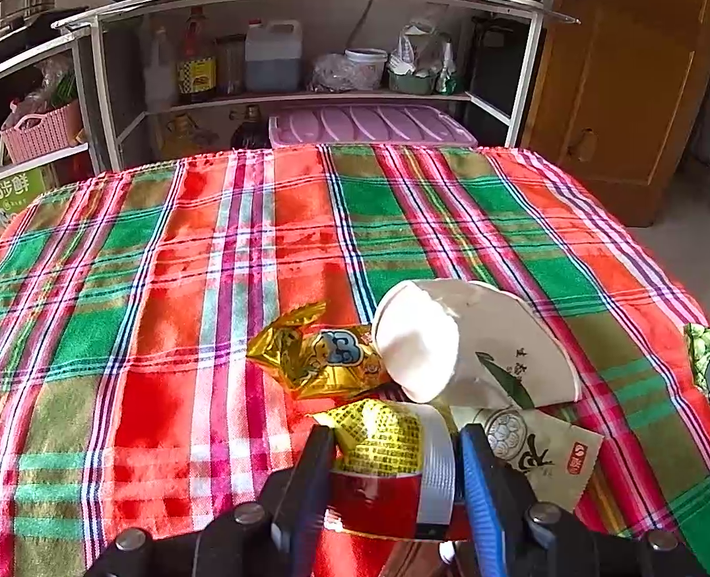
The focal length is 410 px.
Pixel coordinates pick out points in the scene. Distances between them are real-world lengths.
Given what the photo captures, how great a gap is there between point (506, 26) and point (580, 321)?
1.278m

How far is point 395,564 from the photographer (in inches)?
4.25

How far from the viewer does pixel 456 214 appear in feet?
0.985

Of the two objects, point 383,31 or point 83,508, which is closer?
point 83,508

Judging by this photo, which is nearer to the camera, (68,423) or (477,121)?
(68,423)

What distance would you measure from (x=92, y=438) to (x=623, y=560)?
19.5 centimetres

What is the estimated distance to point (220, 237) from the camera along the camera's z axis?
25.9 centimetres

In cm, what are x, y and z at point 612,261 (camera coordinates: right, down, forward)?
(19.5, -2.6, 26.5)

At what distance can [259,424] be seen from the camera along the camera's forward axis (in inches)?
6.23

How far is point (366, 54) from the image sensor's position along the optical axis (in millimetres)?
1047

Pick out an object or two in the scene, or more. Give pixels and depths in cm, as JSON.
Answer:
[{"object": "table", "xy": [137, 306], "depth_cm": 21.2}, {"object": "red-gold wrapper", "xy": [385, 471], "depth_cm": 10.3}, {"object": "crushed paper cup", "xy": [470, 346], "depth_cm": 14.5}, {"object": "sachet", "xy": [540, 448], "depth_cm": 13.4}]

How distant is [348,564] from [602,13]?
1.343 metres

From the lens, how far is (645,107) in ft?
3.395

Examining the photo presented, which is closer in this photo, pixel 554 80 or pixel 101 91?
pixel 101 91

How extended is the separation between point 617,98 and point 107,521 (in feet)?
4.830

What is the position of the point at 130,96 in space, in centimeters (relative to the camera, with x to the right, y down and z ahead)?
(-59.3, -51.1, 86.0)

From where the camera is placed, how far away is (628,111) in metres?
1.042

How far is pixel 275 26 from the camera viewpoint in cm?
93.6
